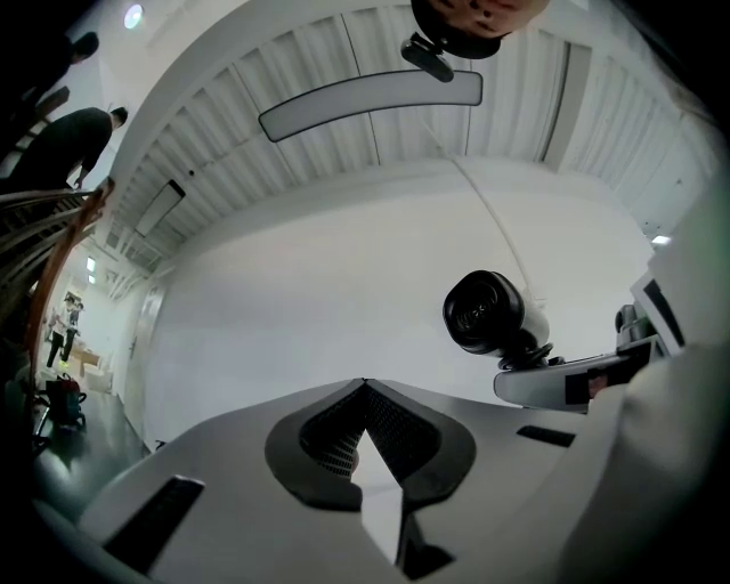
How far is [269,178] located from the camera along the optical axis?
1199 millimetres

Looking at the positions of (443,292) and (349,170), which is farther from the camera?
(349,170)

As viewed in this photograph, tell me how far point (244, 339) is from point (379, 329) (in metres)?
0.69

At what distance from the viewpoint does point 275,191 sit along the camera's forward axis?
4.310 feet

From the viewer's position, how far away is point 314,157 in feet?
3.58

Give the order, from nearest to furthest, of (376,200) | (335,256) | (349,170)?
(335,256), (376,200), (349,170)

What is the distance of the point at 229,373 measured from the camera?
0.70 m

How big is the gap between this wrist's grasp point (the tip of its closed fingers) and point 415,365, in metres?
0.51

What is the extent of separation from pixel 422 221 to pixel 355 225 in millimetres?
355

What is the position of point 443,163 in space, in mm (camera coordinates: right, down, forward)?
(567, -940, 1005)

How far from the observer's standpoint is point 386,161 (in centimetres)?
113.4

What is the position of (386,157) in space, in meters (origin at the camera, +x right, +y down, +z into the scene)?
(0.165, -1.039, 1.111)

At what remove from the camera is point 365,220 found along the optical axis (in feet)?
2.94

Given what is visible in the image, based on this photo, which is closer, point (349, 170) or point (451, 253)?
point (451, 253)

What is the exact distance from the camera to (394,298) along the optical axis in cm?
67.4

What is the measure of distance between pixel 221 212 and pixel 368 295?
1906mm

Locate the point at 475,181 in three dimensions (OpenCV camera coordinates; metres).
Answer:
(0.697, -0.706, 0.863)

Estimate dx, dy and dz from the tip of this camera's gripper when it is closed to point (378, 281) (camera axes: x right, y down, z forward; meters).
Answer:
(0.050, -0.106, 0.613)

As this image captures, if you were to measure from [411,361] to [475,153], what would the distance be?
1574mm

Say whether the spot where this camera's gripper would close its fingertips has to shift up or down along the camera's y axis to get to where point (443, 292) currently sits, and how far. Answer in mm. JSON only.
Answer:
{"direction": "up", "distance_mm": 58}

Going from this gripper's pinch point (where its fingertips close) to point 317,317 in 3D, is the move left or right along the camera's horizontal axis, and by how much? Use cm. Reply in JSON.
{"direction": "left", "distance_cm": 20.8}

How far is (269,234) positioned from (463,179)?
133.8 cm

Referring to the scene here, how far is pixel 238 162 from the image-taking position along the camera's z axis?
1014 millimetres

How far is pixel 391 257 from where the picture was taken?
75.6 centimetres

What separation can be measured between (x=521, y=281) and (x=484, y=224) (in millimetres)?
337

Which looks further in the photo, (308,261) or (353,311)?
(308,261)

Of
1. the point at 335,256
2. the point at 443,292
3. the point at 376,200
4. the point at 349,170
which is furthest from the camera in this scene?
the point at 349,170
